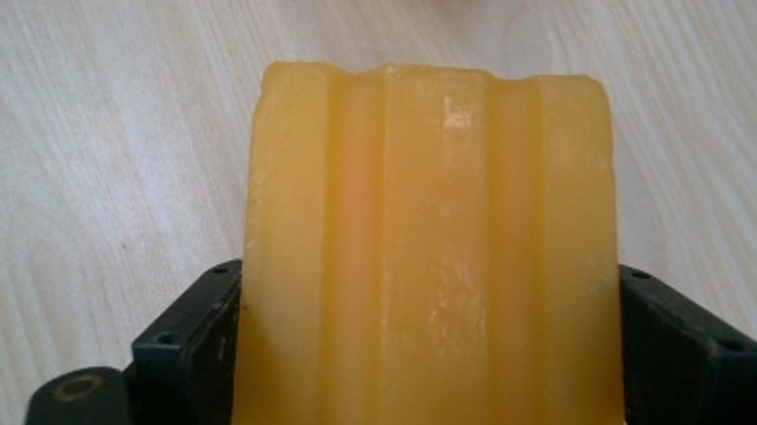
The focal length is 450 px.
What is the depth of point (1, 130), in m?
0.142
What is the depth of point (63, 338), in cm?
13.8
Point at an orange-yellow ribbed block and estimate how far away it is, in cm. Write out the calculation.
Pixel: (430, 380)
Edge pixels: (245, 282), (616, 282)
Apparent size = 616 - 245 = 371 px
True size ~ 6.7 cm
Depth = focal length * true size / apparent size = 450 * 6.7 / 371 = 8.1 cm
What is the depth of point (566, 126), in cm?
8.3
